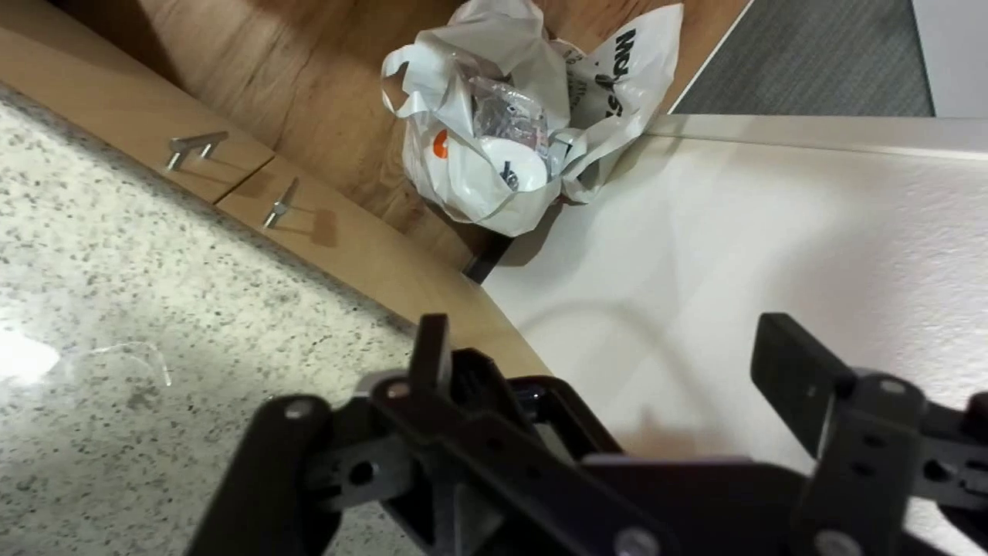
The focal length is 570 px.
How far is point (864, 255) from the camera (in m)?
0.51
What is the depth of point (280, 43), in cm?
106.6
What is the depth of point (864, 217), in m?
0.52
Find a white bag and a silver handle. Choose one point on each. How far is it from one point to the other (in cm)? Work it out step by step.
White bag: pixel (598, 91), depth ~ 96.0 cm
Silver handle: pixel (183, 144), depth ~ 51.7 cm
Gap in the image plane ~ 49.8 cm
Depth gap = 96.0 - 51.7 = 44.3 cm
Straight-line distance = sqrt(gap in the image plane**2 + depth gap**2) = sqrt(49.8**2 + 44.3**2) = 66.7 cm
